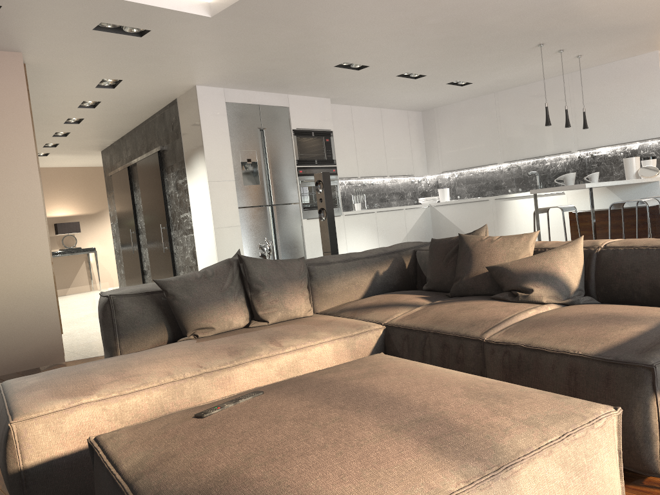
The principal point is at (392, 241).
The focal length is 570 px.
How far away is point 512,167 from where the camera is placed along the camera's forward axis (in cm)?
858

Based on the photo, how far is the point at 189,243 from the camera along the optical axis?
677 centimetres

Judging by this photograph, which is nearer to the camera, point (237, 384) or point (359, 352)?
point (237, 384)

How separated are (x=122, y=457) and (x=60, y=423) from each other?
68 cm

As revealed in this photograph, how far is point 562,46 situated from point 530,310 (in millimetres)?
4480

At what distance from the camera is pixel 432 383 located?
162 cm

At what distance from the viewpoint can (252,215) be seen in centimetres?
651

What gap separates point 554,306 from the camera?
2.56 meters

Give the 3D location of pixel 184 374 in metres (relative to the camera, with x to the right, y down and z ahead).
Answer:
(-0.81, 0.52, 2.21)

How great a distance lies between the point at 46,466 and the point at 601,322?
2003 mm

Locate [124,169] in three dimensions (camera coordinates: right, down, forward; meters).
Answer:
(-4.05, -1.10, 8.56)

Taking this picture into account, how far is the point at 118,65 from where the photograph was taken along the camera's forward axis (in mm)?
5096

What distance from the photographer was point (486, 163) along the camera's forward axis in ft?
27.9

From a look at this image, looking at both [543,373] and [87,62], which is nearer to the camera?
[543,373]

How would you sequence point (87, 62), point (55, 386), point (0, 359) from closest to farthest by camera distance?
point (55, 386) < point (0, 359) < point (87, 62)

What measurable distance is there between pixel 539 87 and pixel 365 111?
2.47 meters

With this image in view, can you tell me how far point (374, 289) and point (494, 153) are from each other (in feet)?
17.5

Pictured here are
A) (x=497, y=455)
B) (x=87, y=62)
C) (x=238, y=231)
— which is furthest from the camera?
(x=238, y=231)

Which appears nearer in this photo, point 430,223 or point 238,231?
point 238,231

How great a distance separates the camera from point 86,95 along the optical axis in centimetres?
598

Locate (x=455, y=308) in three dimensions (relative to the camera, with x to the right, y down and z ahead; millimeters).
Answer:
(300, 317, 2705)

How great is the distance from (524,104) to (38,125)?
6.40 m

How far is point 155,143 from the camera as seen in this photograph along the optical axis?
7.37m
